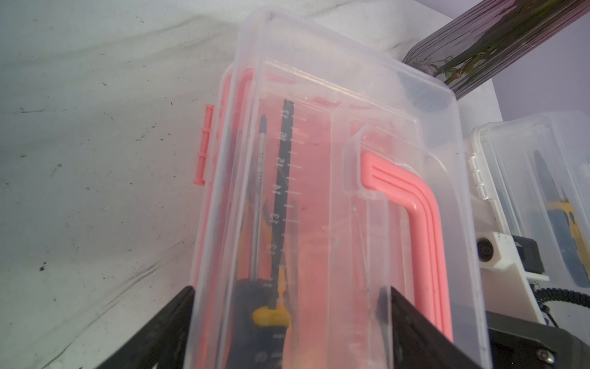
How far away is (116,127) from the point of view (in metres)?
0.164

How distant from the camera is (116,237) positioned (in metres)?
0.153

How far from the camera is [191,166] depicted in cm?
18.1

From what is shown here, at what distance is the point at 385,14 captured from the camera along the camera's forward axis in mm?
330

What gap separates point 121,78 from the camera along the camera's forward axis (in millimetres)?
171

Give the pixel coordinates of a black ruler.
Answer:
(285,165)

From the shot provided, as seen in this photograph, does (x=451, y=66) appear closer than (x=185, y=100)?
No

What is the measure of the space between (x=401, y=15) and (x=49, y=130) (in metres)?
0.470

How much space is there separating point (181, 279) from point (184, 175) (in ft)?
0.260

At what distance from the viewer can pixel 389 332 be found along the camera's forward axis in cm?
8.9

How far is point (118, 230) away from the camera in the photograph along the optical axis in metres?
0.154

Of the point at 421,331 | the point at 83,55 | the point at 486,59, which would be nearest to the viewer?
the point at 421,331

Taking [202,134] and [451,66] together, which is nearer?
[202,134]

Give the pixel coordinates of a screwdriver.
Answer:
[261, 191]

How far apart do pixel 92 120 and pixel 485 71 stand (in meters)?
0.439

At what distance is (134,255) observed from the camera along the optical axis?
6.10 inches

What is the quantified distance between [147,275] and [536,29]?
0.445 m

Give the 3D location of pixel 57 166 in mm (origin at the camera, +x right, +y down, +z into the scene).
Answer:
(-166, -10, 147)

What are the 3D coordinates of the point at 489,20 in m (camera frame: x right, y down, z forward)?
(0.237, -0.180, 0.246)

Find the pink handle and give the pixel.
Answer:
[414,208]
